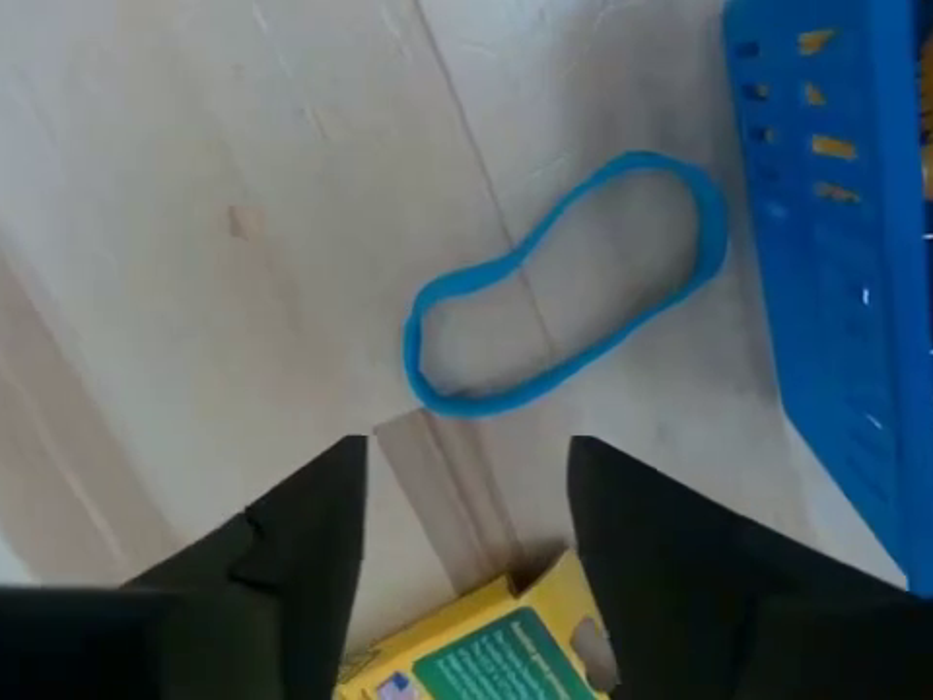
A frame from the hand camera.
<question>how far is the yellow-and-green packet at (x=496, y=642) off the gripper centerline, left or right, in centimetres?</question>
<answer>Right 1.1 centimetres.</answer>
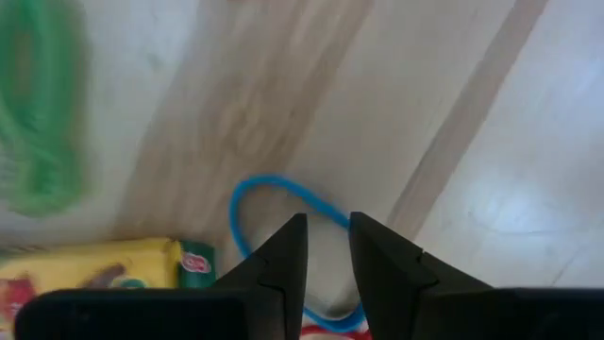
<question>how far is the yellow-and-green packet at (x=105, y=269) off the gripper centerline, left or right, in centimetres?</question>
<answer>Left 7.5 centimetres.</answer>
